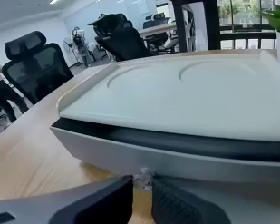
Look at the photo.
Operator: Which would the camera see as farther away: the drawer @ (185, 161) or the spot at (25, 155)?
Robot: Farther: the spot at (25, 155)
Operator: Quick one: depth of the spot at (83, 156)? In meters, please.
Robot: Roughly 0.153 meters from the viewpoint.
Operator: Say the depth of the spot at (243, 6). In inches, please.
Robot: It's 132.7 inches away.
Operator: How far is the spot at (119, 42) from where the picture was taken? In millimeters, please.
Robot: Around 1062 millimeters.
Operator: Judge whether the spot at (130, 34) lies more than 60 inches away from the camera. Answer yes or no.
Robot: no
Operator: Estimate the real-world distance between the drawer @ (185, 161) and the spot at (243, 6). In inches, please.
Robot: The distance is about 241.5 inches.
